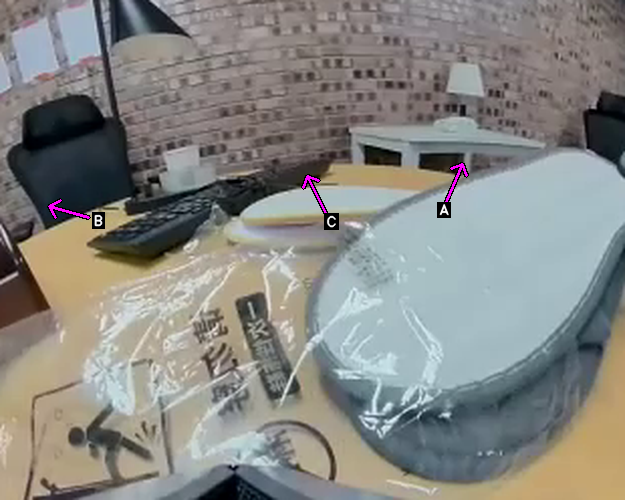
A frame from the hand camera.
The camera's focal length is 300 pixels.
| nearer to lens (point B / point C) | point C |
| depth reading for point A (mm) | 1983 |
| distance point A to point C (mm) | 1797 |
